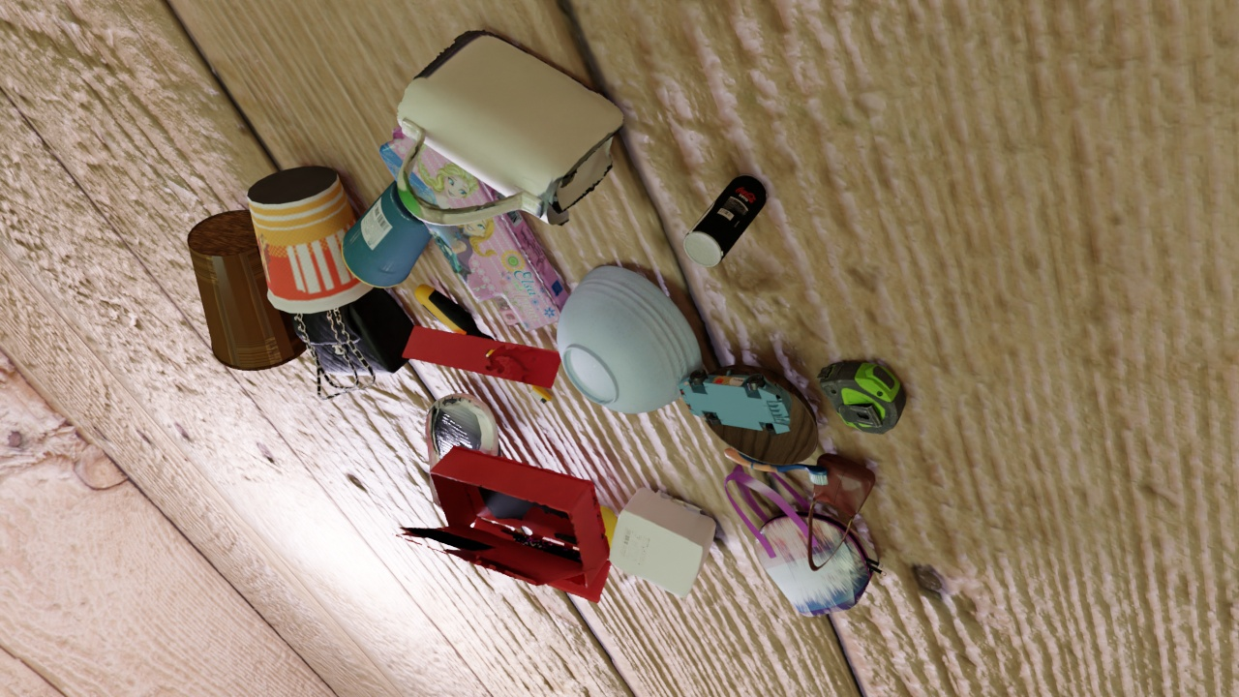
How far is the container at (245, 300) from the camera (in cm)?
112.4
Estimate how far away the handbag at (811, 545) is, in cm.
90.7
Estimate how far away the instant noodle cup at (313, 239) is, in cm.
96.7
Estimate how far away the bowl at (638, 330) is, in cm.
82.7
